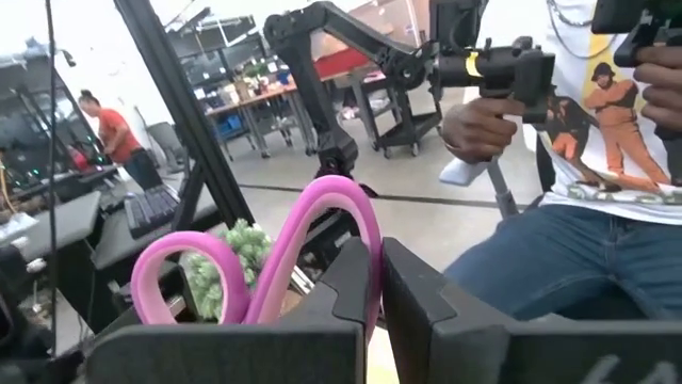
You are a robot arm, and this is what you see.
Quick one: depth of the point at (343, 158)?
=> 26.7 inches
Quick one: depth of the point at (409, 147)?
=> 141.4 inches
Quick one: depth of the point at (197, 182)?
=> 20.0 inches
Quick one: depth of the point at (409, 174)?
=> 117.8 inches
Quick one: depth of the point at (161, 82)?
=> 18.4 inches
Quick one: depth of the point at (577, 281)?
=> 23.0 inches
